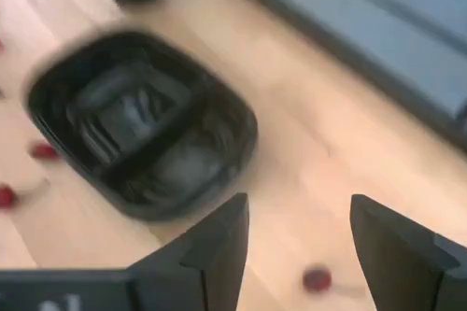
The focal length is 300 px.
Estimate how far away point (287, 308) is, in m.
0.254
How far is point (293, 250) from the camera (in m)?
0.274
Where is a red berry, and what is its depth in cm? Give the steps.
Position in the image: (317, 279)
Endpoints: (303, 280), (331, 280)
Span in pixels = 331 - 303 = 28 px
True span ≈ 2.4 cm
Depth = focal length × true span / span in pixels = 300 × 2.4 / 28 = 25.7 cm
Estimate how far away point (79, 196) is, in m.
0.297
